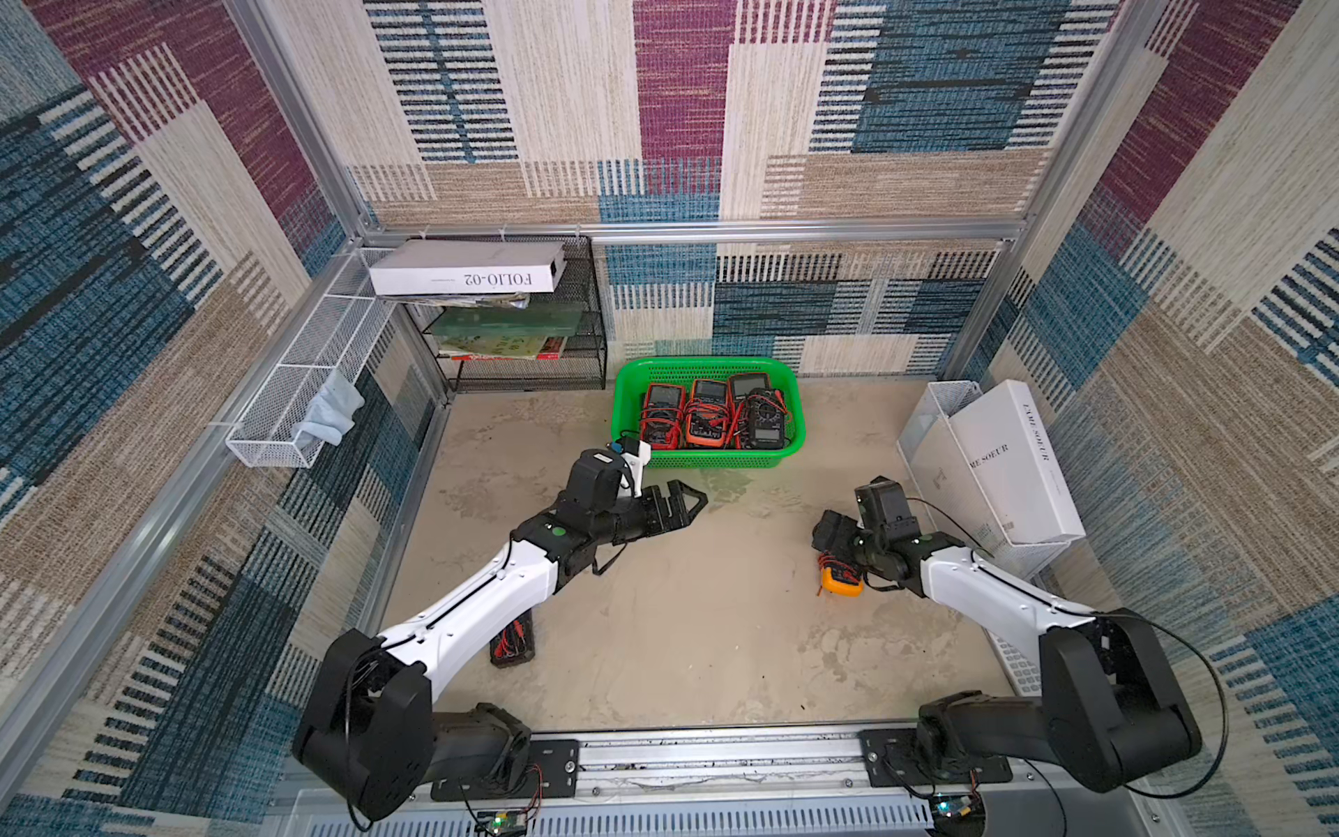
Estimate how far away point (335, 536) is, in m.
0.883
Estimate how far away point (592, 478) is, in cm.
62.4
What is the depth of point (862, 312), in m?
1.136
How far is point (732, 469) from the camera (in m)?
1.062
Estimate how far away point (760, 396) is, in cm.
101.0
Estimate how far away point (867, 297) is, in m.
1.108
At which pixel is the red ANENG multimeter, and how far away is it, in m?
(744, 385), 1.085 m
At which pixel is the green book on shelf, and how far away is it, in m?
(480, 330), 0.964 m
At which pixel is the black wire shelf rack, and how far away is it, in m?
(587, 358), 1.034 m
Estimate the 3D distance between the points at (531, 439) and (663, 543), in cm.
38.0
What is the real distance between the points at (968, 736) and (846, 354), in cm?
81.6
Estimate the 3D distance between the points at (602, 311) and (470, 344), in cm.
27.0
